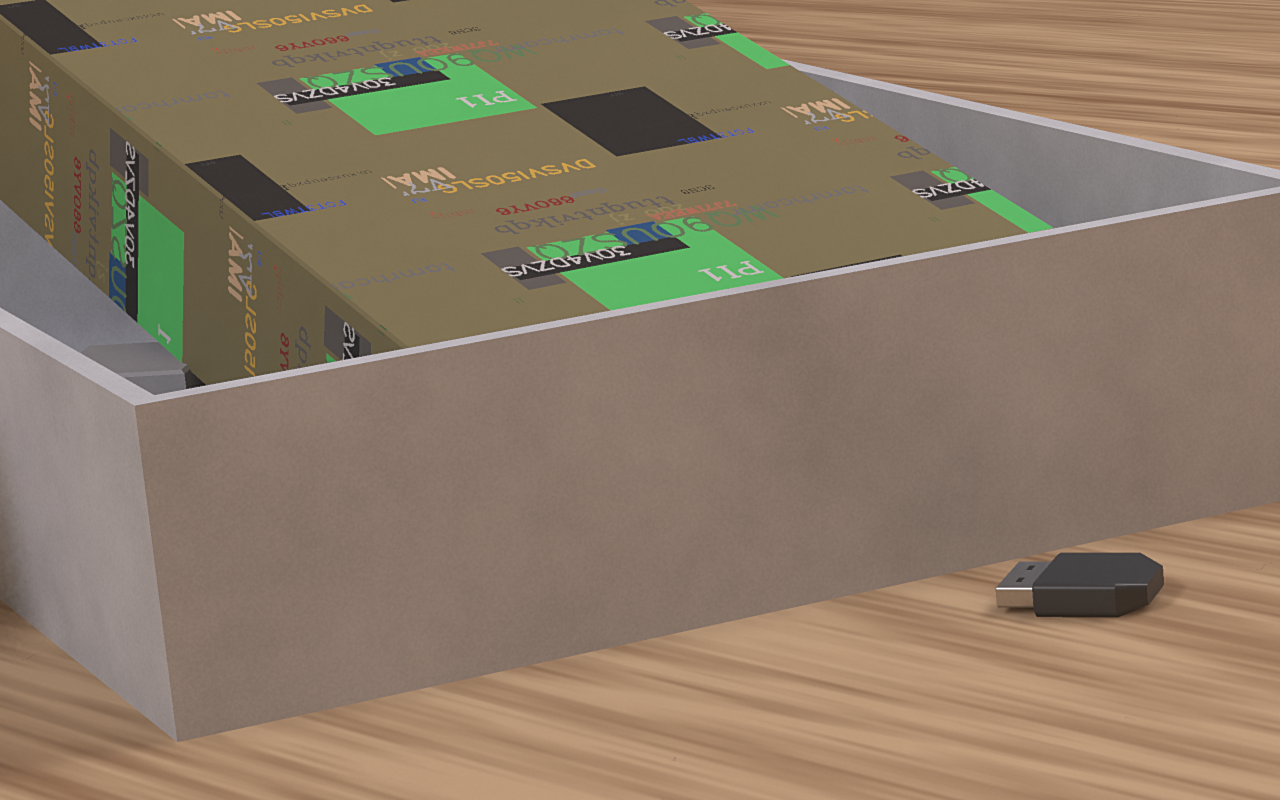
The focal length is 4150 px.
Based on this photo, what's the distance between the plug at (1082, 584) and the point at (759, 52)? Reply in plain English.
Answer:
Estimated: 28.1 cm.
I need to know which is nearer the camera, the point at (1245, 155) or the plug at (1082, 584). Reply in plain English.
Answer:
Looks like the plug at (1082, 584).
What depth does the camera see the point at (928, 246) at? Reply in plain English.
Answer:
Roughly 104.1 cm from the viewpoint.
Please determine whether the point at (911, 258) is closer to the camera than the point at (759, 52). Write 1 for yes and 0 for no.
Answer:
1
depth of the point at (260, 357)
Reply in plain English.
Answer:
103.9 cm.
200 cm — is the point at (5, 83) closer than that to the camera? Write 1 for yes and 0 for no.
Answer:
1
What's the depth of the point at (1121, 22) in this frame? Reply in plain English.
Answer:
I'd say 177.3 cm.
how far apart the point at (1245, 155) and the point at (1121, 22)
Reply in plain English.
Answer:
I get 33.6 cm.
